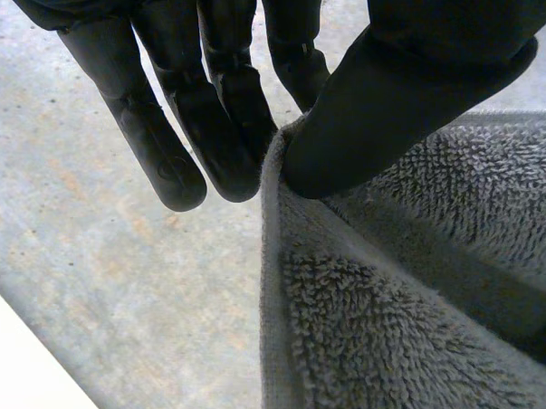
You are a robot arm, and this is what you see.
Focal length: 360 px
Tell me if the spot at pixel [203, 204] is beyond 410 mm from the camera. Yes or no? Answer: yes
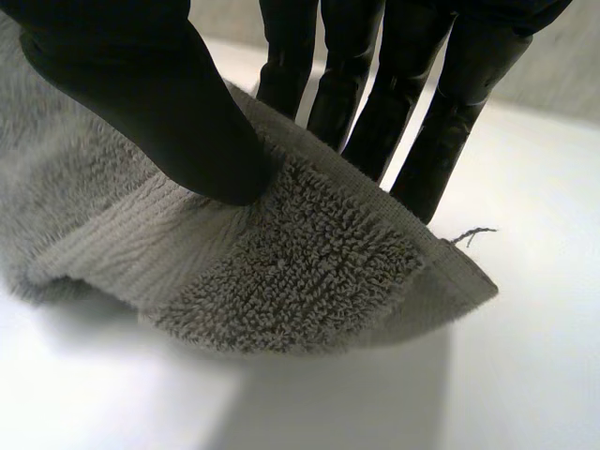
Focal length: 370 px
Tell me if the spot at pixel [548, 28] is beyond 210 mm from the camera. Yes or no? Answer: yes
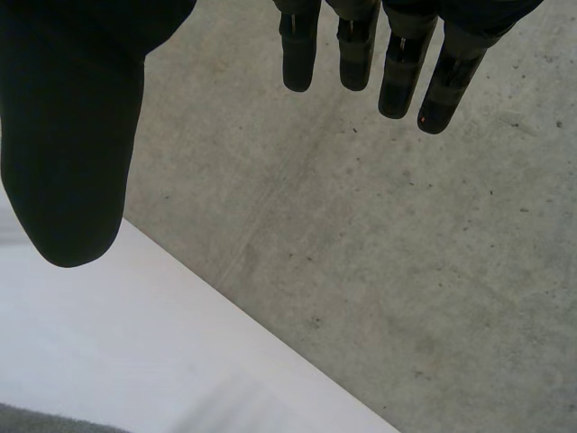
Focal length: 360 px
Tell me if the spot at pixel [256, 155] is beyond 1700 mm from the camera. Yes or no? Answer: no
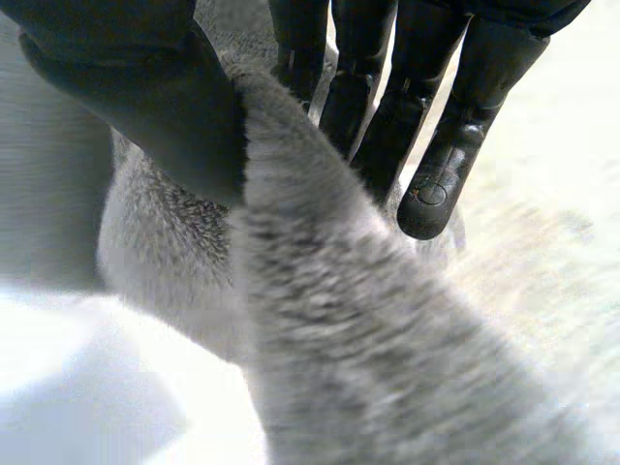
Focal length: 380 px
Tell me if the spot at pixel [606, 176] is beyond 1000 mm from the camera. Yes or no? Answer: no
